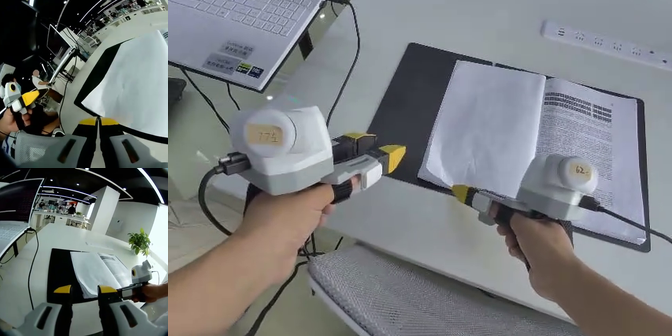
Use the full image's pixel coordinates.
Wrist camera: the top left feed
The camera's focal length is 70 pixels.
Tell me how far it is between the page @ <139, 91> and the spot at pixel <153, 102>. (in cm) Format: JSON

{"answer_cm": 3.3}

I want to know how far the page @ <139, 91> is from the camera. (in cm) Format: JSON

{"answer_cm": 9.3}

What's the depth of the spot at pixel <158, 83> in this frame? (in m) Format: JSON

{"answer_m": 0.065}

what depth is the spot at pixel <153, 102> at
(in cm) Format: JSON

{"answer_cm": 6.2}

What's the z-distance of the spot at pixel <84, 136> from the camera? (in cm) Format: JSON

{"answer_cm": 6.0}

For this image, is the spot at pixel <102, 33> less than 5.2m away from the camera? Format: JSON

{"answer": true}

